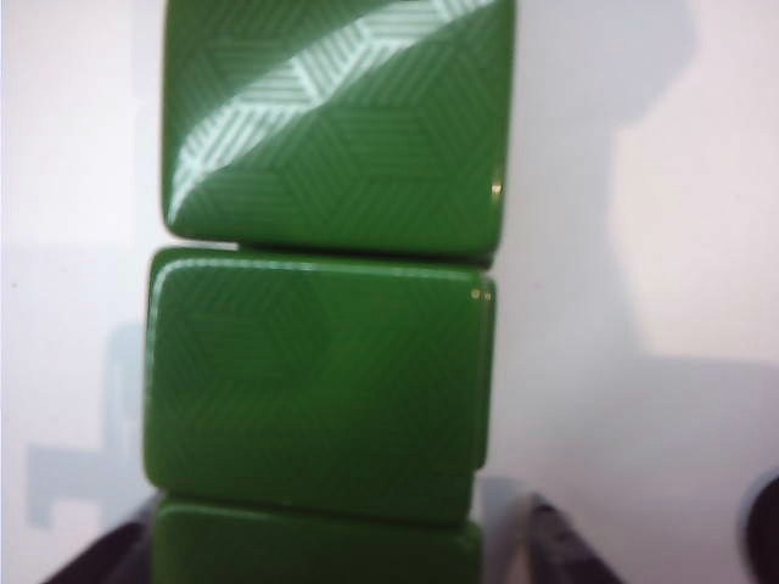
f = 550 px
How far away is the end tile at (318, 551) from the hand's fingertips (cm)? Right now, the end tile at (318, 551) is 2.5 cm from the gripper tips.
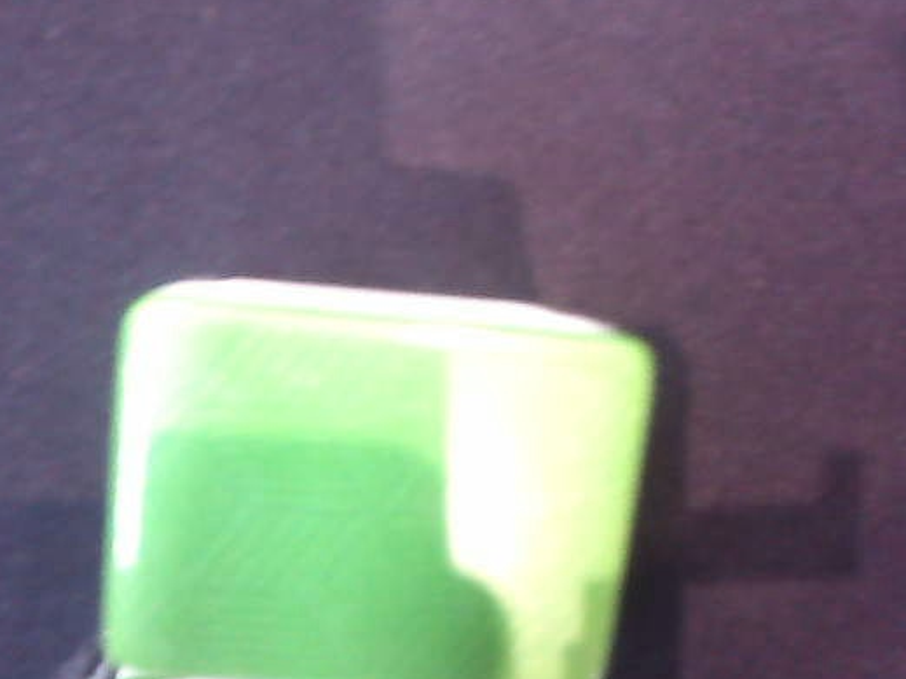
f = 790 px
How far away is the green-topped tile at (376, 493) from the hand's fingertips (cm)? Right now, the green-topped tile at (376, 493) is 3.9 cm from the gripper tips.
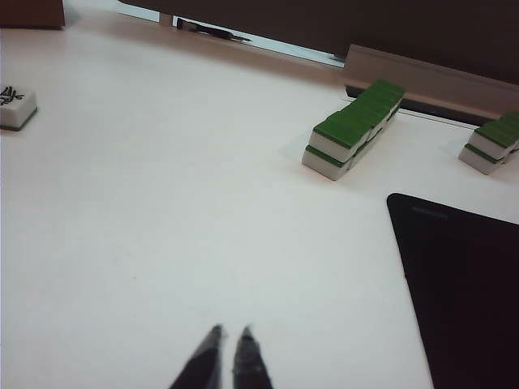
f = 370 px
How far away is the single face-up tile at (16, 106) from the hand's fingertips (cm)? Right now, the single face-up tile at (16, 106) is 32.6 cm from the gripper tips.
